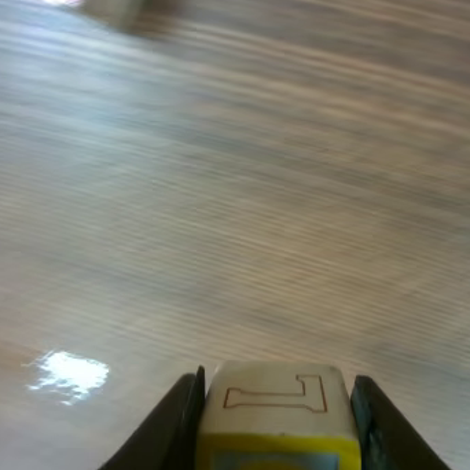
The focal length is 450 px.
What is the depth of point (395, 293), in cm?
16.2
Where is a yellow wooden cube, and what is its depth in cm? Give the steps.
Position in the image: (276, 426)
Opposite edges: (201, 421), (353, 421)
Apparent span = 353 − 201 = 152 px
Physical span ≈ 2.7 cm
Depth = focal length × physical span ÷ apparent span = 450 × 2.7 ÷ 152 = 8.0 cm
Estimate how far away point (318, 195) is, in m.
0.16
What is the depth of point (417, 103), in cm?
14.8
